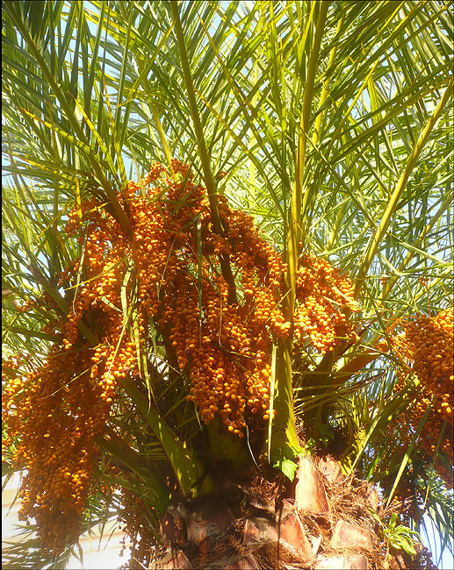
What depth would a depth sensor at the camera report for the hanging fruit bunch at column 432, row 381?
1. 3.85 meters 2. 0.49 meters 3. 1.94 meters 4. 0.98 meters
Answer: 3
